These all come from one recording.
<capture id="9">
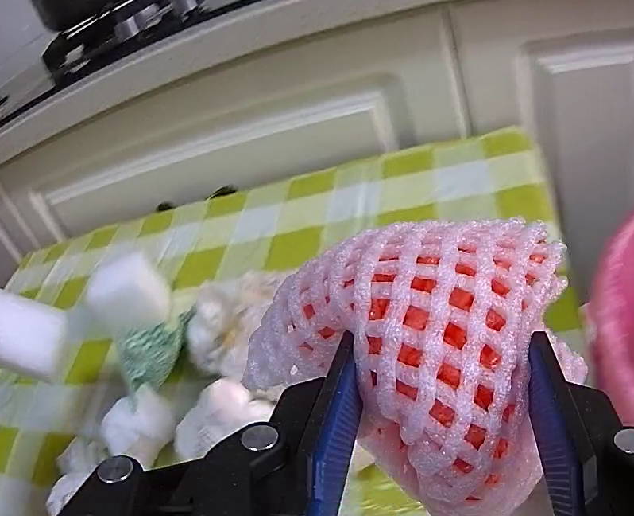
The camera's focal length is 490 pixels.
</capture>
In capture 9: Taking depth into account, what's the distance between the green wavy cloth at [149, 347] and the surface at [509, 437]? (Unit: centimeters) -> about 31.5 centimetres
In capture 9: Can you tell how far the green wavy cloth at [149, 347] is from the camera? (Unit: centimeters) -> about 36.3 centimetres
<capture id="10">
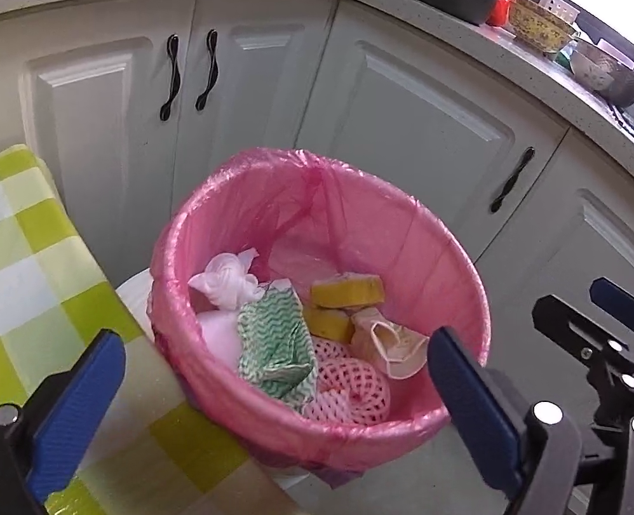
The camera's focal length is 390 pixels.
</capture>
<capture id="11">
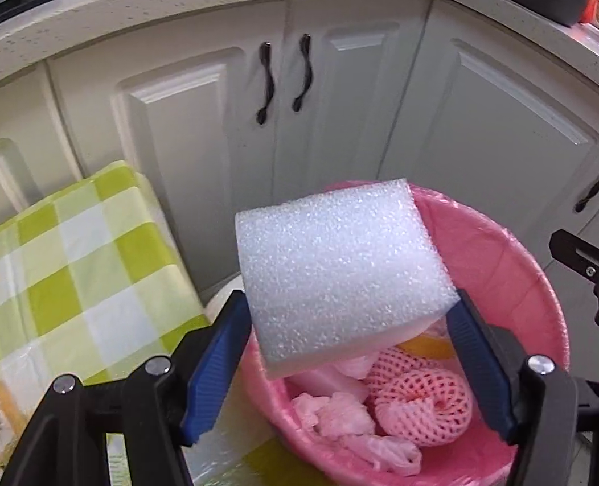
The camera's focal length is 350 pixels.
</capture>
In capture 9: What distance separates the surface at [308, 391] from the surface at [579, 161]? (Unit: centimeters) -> about 53.6 centimetres
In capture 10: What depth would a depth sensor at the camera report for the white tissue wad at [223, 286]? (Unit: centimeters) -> about 30.9 centimetres
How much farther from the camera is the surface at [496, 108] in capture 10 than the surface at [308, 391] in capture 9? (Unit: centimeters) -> 42.0 centimetres
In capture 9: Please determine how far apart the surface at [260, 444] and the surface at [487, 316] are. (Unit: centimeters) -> about 5.6 centimetres
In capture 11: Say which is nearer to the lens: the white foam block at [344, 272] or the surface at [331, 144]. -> the white foam block at [344, 272]
